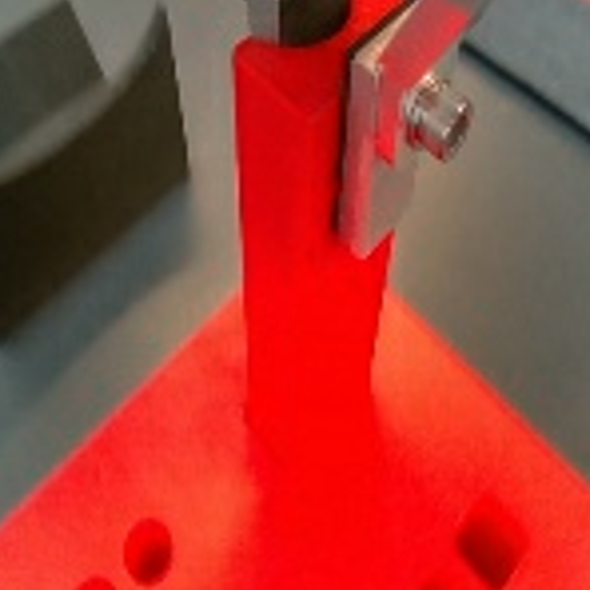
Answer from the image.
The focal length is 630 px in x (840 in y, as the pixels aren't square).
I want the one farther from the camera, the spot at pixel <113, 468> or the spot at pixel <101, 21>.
spot at pixel <101, 21>
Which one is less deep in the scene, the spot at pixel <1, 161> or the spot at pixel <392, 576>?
spot at pixel <392, 576>
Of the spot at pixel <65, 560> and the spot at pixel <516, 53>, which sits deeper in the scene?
spot at pixel <516, 53>
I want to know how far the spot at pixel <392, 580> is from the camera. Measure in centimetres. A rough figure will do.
19
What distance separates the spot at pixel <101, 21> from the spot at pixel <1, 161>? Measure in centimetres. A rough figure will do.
11
